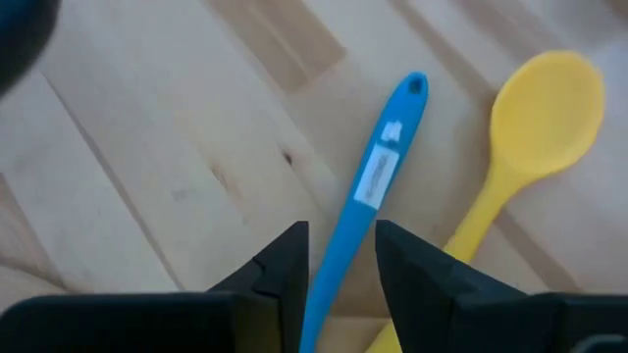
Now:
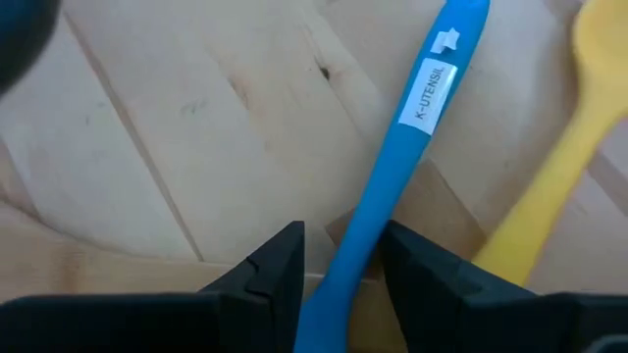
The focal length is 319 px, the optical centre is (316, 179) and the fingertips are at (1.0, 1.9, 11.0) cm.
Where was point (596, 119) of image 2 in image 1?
[502, 187]
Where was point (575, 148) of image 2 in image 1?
[487, 206]
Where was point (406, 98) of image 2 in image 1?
[359, 180]
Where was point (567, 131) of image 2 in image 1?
[481, 194]
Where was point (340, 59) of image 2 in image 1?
[301, 147]
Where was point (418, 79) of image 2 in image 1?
[369, 164]
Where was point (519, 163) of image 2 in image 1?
[444, 224]
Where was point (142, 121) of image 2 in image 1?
[141, 202]
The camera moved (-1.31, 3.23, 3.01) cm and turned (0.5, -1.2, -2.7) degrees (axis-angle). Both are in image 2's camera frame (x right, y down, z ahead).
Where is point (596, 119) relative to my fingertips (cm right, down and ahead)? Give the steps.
In image 1: (502, 187)
Lens distortion: small
Without the rotation = (502, 187) rotated by (-0.5, 1.2, 2.7) degrees = (510, 199)
Parallax in x = 510 - 596 = -86 px
Pixels from centre = 510 - 316 = 194 px
Depth = (focal length × move right - pixels from centre × move ahead) / parallax = (319 × (-1.31) - 194 × 3.01) / (-86) = (-417.89 - 583.94) / (-86) = -1001.83 / (-86) = 11.6 cm
Right of the camera = (x - centre x) × depth / focal length = (596 - 316) × 11.6 / 319 = 10.2 cm
Down from the camera = (y - centre y) × depth / focal length = (119 - 179) × 11.6 / 319 = -2.2 cm
Offset = (right, down, depth) - fingertips = (10.2, -2.2, 11.6) - (1.0, 1.9, 11.0) = (9.2, -4.1, 0.6) cm
Between the fingers? no
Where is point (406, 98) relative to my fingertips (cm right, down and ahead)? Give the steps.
In image 1: (359, 180)
Lens distortion: small
Without the rotation = (359, 180) rotated by (-0.5, 1.2, 2.7) degrees = (366, 185)
Parallax in y = 185 - 98 = 87 px
Pixels from centre = 185 - 179 = 6 px
Depth = (focal length × move down - pixels from centre × move ahead) / parallax = (319 × 3.23 - 6 × 3.01) / 87 = (1030.37 - 18.06) / 87 = 1012.31 / 87 = 11.6 cm
Right of the camera = (x - centre x) × depth / focal length = (406 - 316) × 11.6 / 319 = 3.3 cm
Down from the camera = (y - centre y) × depth / focal length = (98 - 179) × 11.6 / 319 = -2.9 cm
Offset = (right, down, depth) - fingertips = (3.3, -2.9, 11.6) - (1.0, 1.9, 11.0) = (2.3, -4.8, 0.6) cm
Between the fingers? no
